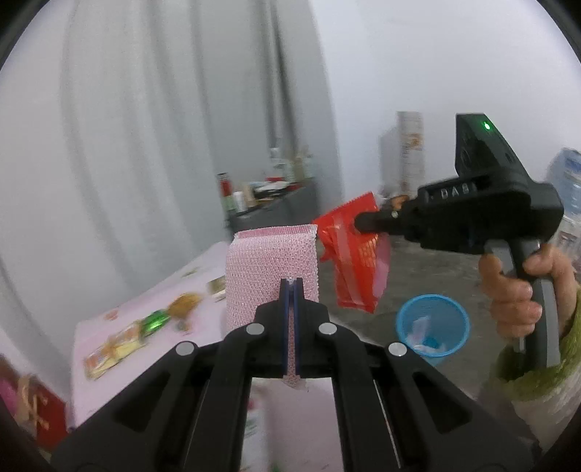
Give me the depth of the surface at (245,168).
approx. 49.1 inches

Out of the surface at (311,259) and the surface at (401,321), which one is the farther away?
the surface at (401,321)

Estimate how far from the lens the surface at (130,333) is.
approx. 14.3 inches

Is the surface at (342,223) in excess of 5 inches from the lens? Answer yes or no.
yes

Please report the distance between the lens and the surface at (410,55).
approx. 38.4 inches

distance camera the surface at (408,178)
approx. 53.0 inches

Estimate, in the real 3D scene, the distance from the surface at (311,259) to the surface at (401,321).
approx. 24.5 inches

So how far is the surface at (408,178) from the surface at (130,333)?
approx. 64.3 inches

